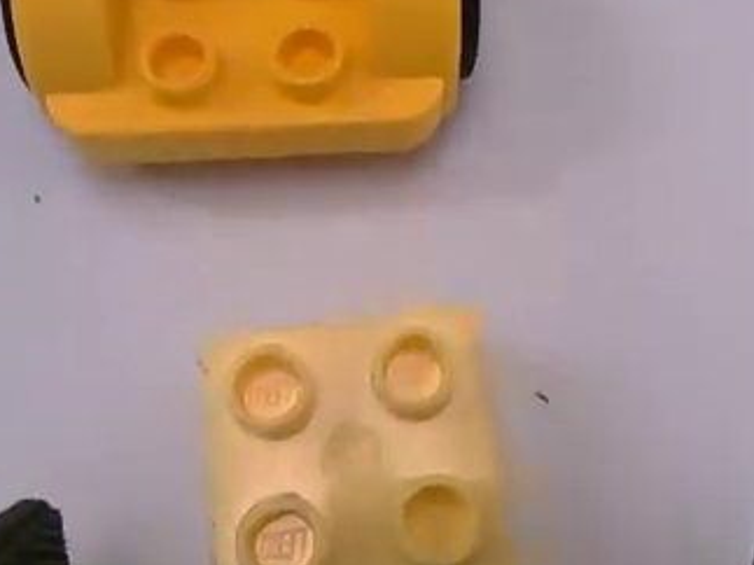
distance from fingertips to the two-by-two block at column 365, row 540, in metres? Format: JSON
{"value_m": 0.005}

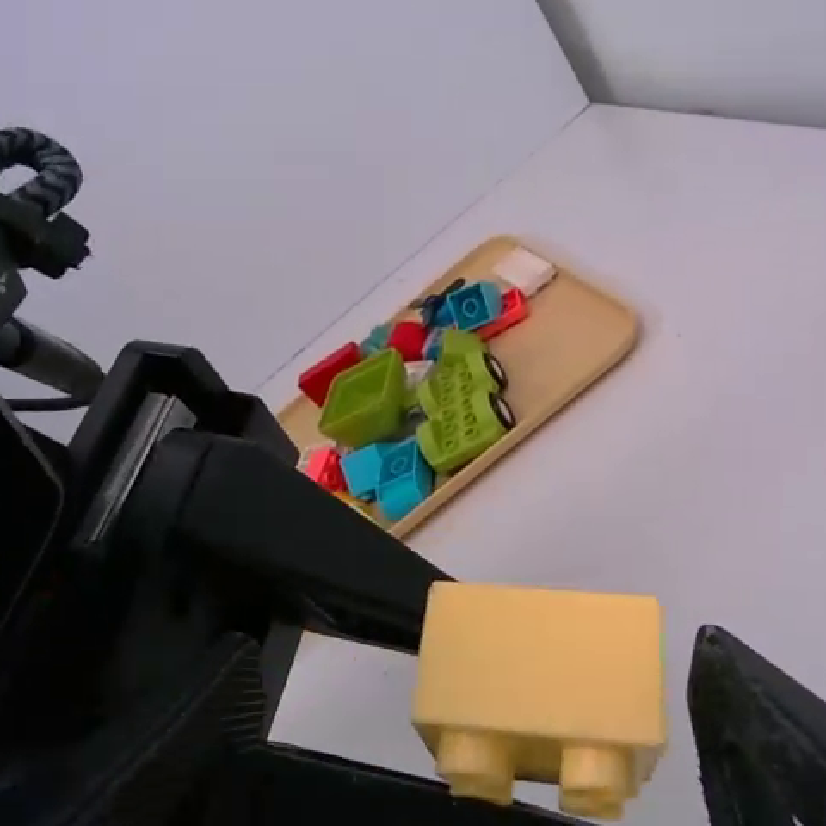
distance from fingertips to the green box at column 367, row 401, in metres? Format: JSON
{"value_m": 0.414}

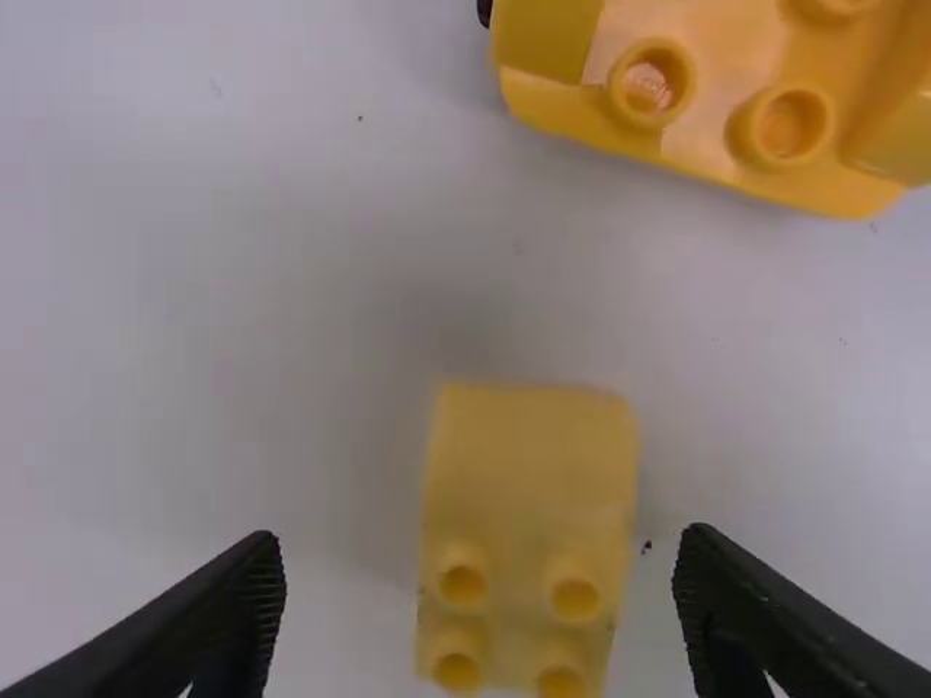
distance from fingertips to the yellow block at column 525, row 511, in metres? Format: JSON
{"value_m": 0.017}

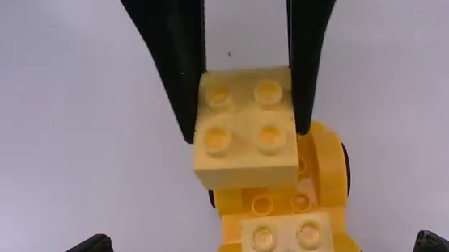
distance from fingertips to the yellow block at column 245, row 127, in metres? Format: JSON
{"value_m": 0.038}

